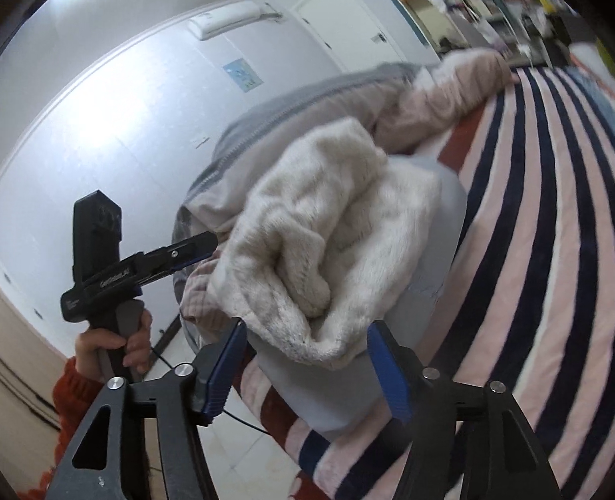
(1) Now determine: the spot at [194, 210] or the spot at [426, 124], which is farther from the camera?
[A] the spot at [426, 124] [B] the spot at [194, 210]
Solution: A
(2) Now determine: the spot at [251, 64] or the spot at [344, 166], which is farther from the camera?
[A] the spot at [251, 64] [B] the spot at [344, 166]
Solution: A
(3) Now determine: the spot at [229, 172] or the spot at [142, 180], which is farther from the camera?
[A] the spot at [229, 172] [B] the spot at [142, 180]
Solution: B
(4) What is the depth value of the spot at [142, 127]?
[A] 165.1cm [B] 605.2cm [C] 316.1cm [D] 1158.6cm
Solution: A
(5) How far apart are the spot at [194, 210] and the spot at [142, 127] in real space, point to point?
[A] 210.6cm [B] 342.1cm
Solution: A
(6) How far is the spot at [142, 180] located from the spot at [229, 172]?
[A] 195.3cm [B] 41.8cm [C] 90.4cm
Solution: A
